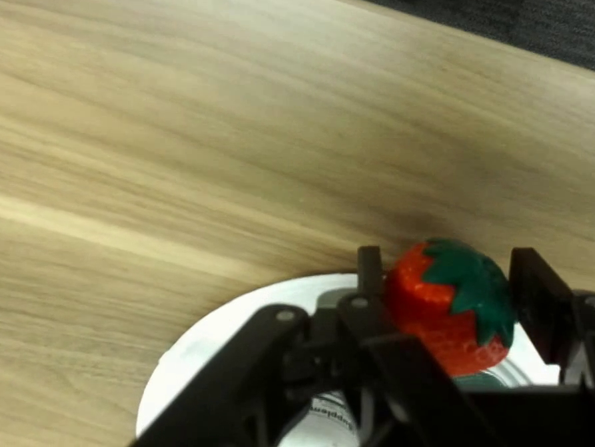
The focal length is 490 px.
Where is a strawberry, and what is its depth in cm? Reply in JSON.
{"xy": [450, 311], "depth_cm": 14.5}
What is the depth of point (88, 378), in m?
0.246
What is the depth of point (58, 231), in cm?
22.0
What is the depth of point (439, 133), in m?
0.200
